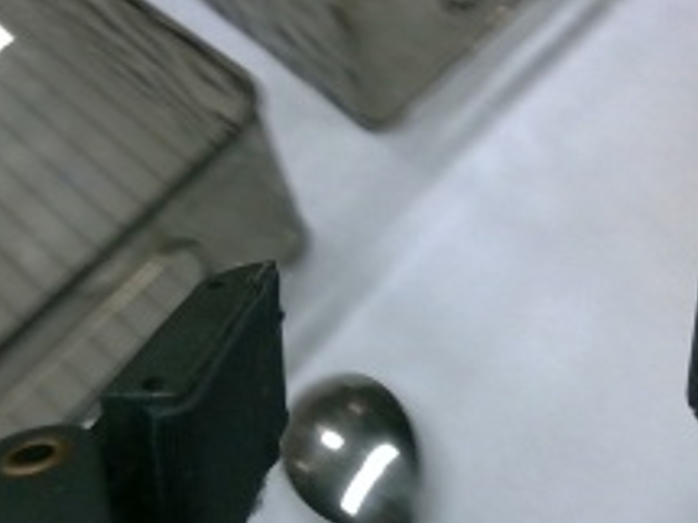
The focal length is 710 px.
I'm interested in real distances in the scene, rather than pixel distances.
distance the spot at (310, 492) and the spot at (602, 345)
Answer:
94 millimetres
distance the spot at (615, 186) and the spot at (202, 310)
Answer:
174 millimetres
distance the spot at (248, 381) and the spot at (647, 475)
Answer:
146 millimetres
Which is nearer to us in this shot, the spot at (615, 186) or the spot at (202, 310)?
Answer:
The spot at (202, 310)
